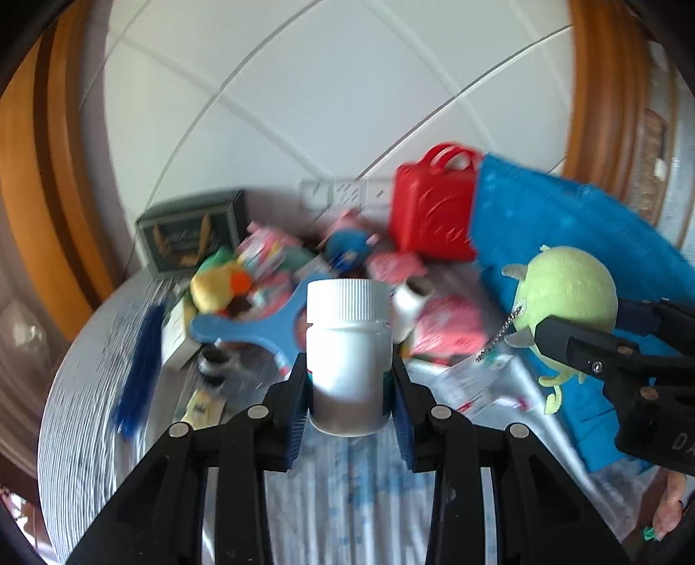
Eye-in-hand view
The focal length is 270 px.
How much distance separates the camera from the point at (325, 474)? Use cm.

29.0

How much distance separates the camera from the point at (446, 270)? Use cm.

62.5

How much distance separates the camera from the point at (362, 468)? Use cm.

29.8

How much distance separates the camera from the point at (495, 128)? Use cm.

58.1

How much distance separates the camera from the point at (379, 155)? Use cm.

62.0

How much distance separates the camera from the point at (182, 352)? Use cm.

38.0

